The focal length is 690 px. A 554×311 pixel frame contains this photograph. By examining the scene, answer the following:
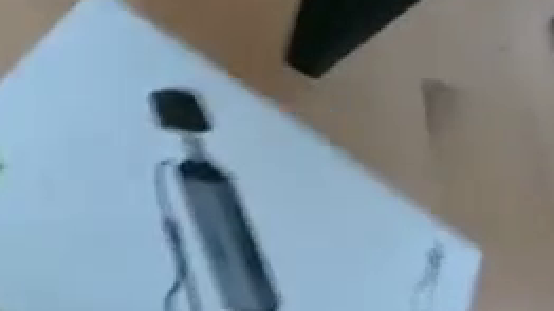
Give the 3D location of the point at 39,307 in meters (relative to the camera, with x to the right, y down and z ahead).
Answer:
(-0.041, 0.026, 0.112)

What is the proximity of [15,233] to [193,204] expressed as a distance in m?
0.037

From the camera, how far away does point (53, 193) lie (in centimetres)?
12.6

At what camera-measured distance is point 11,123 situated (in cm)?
13.0

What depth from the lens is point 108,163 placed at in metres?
0.135

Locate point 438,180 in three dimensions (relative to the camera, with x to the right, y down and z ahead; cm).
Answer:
(4.5, 0.8, 20.8)

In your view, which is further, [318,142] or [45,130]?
[318,142]

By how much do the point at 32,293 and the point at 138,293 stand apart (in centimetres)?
1.9

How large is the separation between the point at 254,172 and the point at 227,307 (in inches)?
1.34

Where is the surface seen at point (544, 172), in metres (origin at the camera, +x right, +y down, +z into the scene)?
(0.084, 0.006, 0.234)

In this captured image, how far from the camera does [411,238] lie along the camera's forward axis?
0.163 meters

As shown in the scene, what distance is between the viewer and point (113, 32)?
15.6 cm

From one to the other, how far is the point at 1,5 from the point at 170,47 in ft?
0.148

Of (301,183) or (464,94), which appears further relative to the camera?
(464,94)

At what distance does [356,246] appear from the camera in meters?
0.154

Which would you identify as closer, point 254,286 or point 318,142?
point 254,286

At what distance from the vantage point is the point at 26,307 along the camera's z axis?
0.111m

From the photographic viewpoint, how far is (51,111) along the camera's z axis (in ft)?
0.447

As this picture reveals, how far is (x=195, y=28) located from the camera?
0.194 metres

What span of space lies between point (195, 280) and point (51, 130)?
0.042 meters

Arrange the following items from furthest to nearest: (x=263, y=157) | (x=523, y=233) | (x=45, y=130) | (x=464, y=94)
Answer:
1. (x=464, y=94)
2. (x=523, y=233)
3. (x=263, y=157)
4. (x=45, y=130)

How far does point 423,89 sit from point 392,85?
0.013m

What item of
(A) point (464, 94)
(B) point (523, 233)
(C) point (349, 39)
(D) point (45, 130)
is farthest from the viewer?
(A) point (464, 94)
